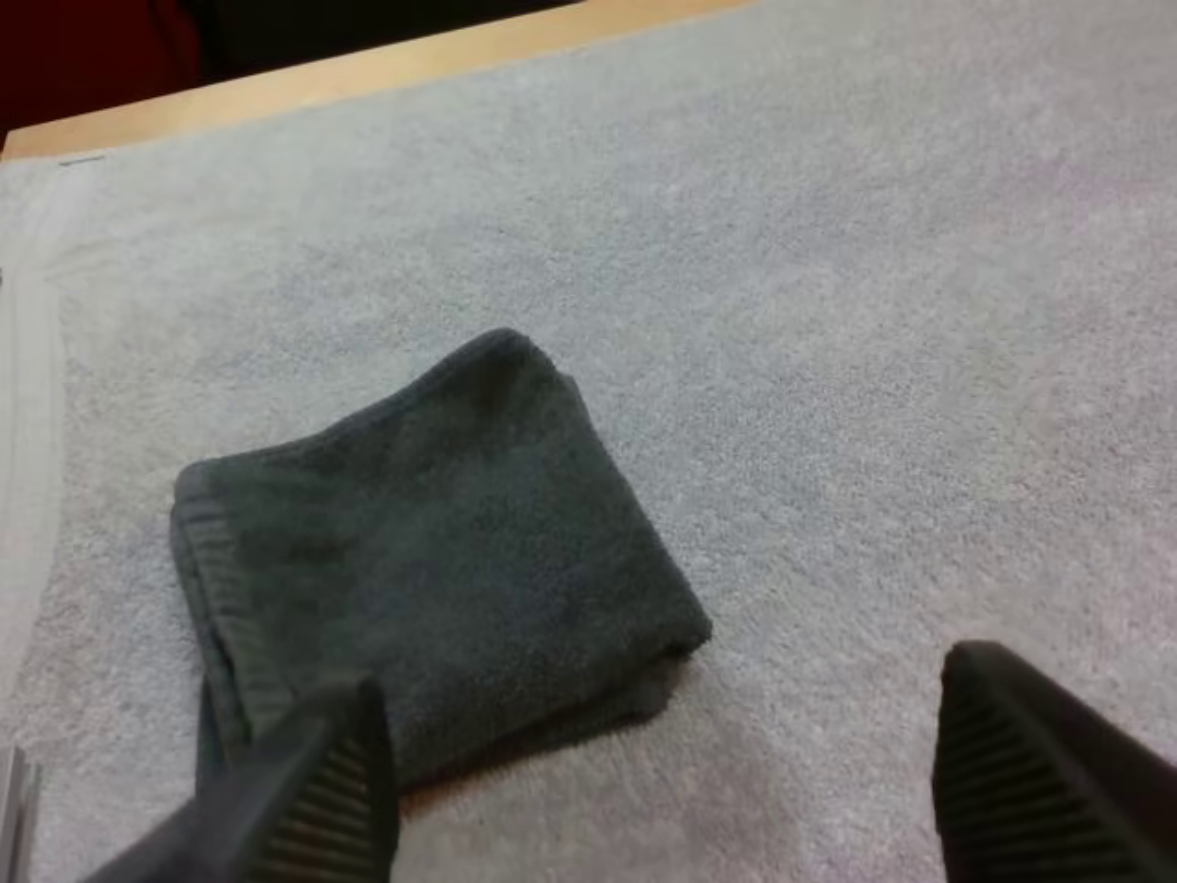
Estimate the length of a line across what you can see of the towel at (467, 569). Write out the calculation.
True size: about 14.1 cm
Edges: (206, 687), (634, 495)
Apparent size = sqrt((634 - 206)^2 + (687 - 495)^2) = 469 px
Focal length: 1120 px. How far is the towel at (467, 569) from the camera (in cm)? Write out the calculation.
Distance from the camera = focal length * true size / apparent size = 1120 * 14.1 / 469 = 33.7 cm
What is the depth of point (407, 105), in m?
0.581
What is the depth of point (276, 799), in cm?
8.2
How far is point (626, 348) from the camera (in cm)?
44.5
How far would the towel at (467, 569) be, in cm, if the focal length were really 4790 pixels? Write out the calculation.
Distance from the camera = focal length * true size / apparent size = 4790 * 14.1 / 469 = 144.0 cm
